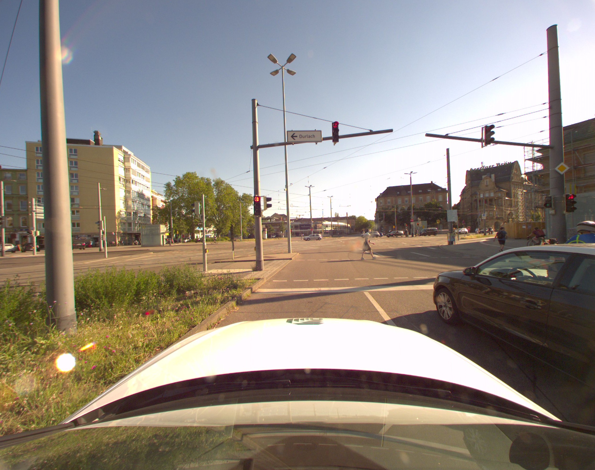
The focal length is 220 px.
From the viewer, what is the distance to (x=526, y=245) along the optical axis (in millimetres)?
2637

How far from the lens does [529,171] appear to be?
28482 mm

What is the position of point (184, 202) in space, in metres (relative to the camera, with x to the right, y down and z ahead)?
(-34.17, -8.84, 64.85)

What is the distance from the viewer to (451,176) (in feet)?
79.3

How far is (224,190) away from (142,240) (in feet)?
104

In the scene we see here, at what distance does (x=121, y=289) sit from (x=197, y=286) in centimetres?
166

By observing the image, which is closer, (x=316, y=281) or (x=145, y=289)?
(x=145, y=289)

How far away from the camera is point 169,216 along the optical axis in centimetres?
6038

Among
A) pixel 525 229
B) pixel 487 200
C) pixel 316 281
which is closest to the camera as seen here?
pixel 316 281

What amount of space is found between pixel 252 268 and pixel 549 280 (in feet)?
28.7

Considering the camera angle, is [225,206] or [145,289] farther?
[225,206]

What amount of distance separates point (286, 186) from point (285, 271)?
30.0ft

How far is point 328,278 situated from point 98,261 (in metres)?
18.0

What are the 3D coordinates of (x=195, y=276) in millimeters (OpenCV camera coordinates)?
(-2956, 1167, 6201)

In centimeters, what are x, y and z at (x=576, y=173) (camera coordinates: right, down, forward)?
(3143, -678, 2547)

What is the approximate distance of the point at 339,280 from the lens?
23.8 ft

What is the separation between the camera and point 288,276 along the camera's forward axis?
8115 mm

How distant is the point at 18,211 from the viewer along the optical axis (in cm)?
4688

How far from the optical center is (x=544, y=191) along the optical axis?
90.7 feet

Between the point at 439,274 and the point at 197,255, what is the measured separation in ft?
59.7

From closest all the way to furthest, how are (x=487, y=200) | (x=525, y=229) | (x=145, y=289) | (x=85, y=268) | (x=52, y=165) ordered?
(x=52, y=165)
(x=145, y=289)
(x=85, y=268)
(x=525, y=229)
(x=487, y=200)

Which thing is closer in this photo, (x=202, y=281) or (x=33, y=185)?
(x=202, y=281)

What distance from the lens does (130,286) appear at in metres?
5.00
